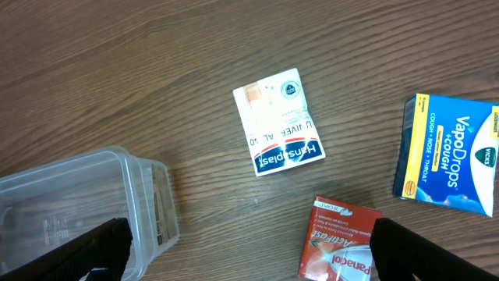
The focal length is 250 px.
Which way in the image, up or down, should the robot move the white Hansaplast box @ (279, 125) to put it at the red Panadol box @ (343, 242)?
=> down
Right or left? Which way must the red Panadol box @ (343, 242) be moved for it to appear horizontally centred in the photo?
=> left
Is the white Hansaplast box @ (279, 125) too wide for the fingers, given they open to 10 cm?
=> no
